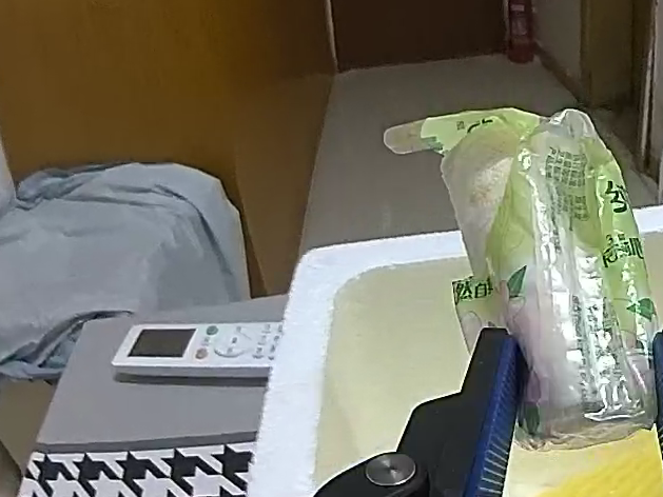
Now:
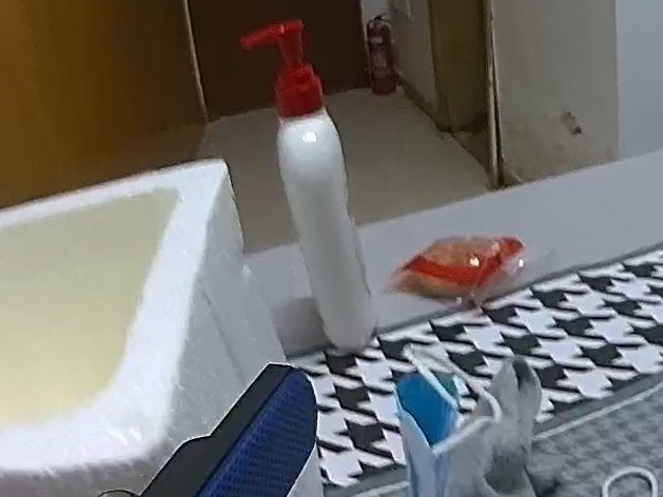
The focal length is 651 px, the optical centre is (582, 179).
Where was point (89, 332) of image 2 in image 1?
hidden
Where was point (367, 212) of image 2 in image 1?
hidden
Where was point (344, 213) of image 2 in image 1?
out of view
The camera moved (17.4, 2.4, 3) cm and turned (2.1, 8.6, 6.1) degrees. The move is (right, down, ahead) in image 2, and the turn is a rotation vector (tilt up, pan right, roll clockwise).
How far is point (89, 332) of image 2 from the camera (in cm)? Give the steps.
Same point in image 1: hidden, so can't triangulate
Estimated depth ≈ 22.5 cm
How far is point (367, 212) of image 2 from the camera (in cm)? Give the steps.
Same point in image 1: hidden, so can't triangulate
Estimated depth ≈ 229.7 cm
